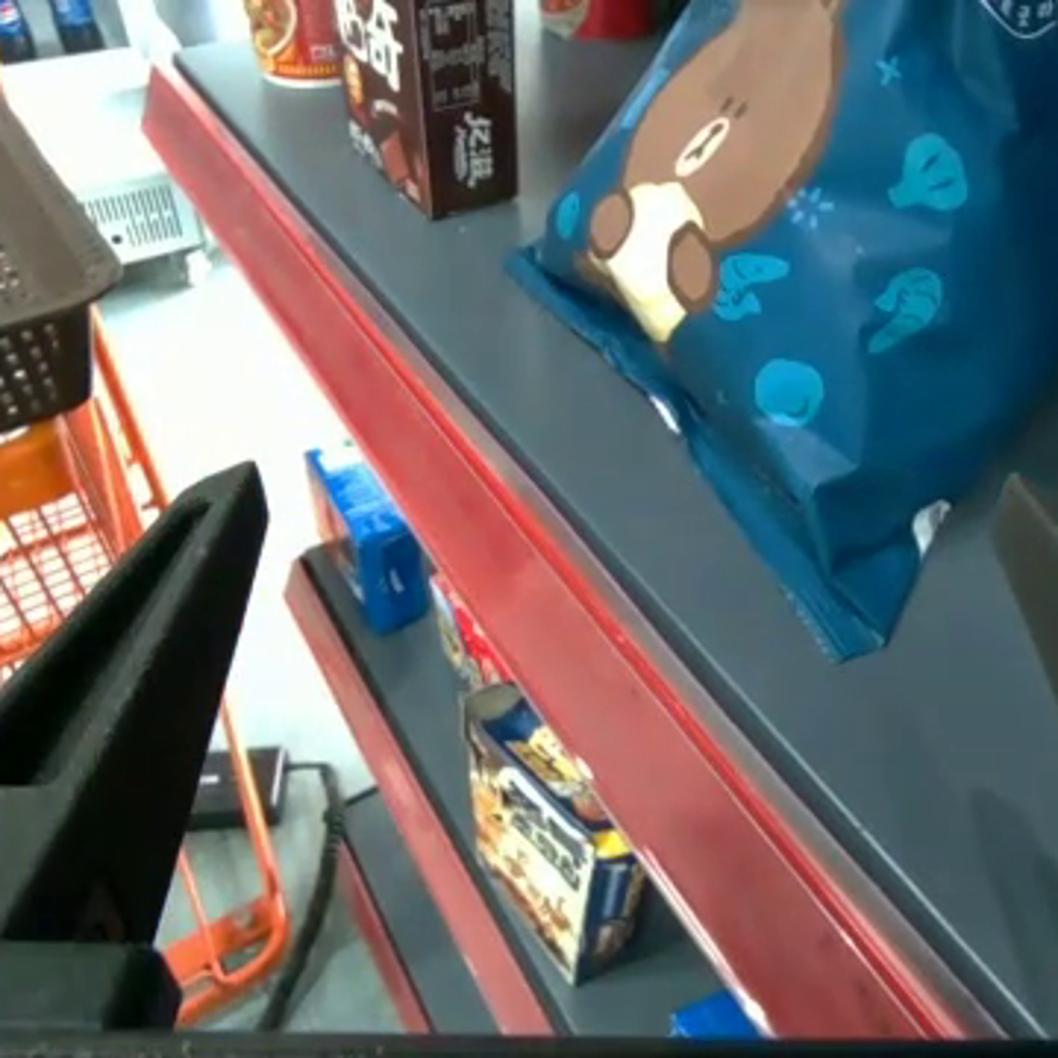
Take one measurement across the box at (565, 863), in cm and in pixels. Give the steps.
Real span ≈ 16.5 cm
Endpoints: (465, 714), (622, 949)
Span in pixels = √((622 - 465)² + (949 - 714)²) = 283 px
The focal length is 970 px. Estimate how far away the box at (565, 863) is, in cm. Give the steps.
Depth = focal length · real span / span in pixels = 970 · 16.5 / 283 = 56.6 cm
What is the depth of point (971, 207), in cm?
24.0
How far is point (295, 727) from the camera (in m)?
1.16
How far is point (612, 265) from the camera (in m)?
0.30
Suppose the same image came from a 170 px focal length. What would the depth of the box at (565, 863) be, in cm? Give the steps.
Depth = focal length · real span / span in pixels = 170 · 16.5 / 283 = 9.9 cm
